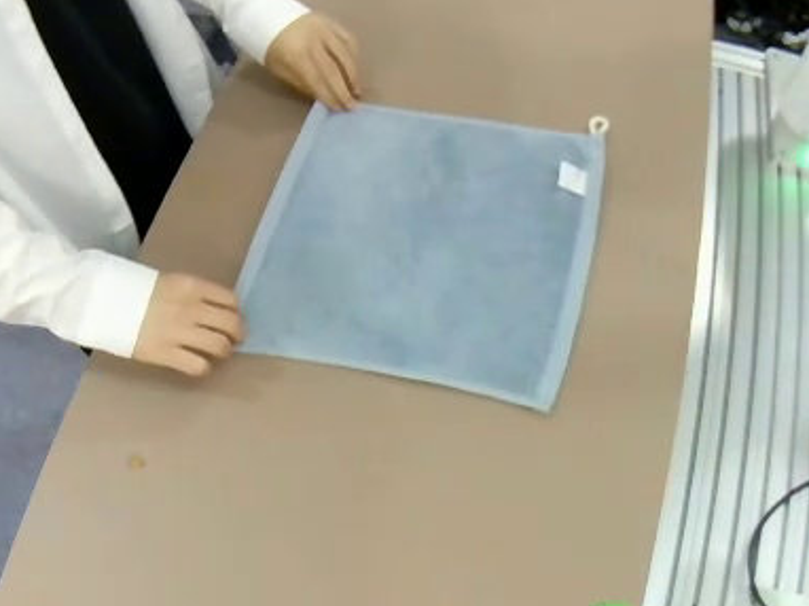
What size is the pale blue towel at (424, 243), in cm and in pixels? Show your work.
Actual span ~ 35.2 cm
Endpoints: (268, 212), (587, 276)
Span in pixels = sqrt((587 - 268)**2 + (276 - 212)**2) = 325 px
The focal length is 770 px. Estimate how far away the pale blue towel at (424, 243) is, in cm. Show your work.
Distance = focal length * actual span / span in pixels = 770 * 35.2 / 325 = 83.4 cm
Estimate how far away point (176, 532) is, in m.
0.71
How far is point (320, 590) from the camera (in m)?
0.67
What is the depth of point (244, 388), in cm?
75.4
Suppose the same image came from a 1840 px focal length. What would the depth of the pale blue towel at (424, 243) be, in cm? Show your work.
Distance = focal length * actual span / span in pixels = 1840 * 35.2 / 325 = 199.3 cm
